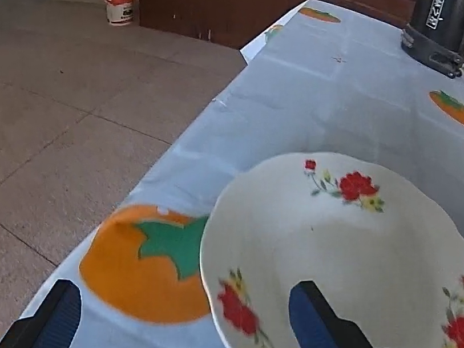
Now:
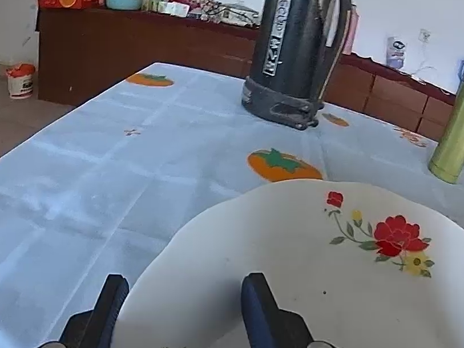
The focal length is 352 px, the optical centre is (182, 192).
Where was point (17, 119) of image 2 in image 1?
[120, 44]
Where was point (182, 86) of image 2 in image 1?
[347, 24]
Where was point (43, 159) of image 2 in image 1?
[285, 71]
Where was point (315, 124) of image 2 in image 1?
[459, 74]
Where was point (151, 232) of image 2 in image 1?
[399, 141]
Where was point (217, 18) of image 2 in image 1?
out of view
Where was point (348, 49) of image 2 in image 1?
hidden
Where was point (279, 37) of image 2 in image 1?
out of view
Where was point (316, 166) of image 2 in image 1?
out of view
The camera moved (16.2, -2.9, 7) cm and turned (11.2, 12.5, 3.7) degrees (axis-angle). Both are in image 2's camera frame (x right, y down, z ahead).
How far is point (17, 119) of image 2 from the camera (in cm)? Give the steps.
Match in image 1: (120, 44)
Lens distortion: too large to triangulate
Depth by eye ≈ 231.6 cm
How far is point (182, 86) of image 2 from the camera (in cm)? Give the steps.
Match in image 1: (347, 24)
Lens distortion: too large to triangulate
Depth by eye ≈ 59.6 cm
